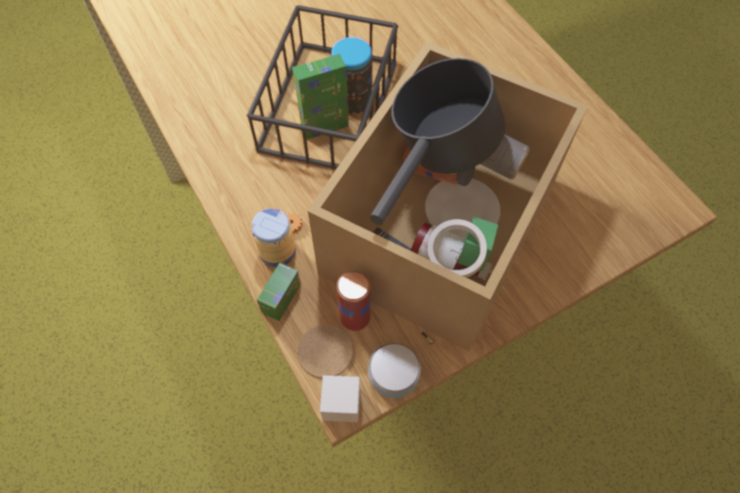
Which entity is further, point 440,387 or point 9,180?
point 9,180

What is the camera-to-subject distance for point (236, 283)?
220.6 cm

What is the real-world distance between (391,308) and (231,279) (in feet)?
3.950

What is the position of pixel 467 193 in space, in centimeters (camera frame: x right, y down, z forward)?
(18.7, -10.1, 124.3)

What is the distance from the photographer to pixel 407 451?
194.1cm

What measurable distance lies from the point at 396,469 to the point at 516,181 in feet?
3.421

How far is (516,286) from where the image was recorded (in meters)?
1.159

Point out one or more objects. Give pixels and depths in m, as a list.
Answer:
- jar (274, 237): 1.088 m

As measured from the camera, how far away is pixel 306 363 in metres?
1.087

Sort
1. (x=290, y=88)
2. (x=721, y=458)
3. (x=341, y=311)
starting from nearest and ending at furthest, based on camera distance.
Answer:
(x=341, y=311) < (x=290, y=88) < (x=721, y=458)

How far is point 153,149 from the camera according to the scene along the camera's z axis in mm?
2476

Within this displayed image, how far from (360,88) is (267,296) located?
46.5cm

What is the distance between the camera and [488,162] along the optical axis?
1.148 metres

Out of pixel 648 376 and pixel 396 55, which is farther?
pixel 648 376

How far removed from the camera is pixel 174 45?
1441mm

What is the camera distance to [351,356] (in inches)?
43.04

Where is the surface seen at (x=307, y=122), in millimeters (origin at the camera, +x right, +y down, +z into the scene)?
(-121, -244, 1269)

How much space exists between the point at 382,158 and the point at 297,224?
0.200 metres
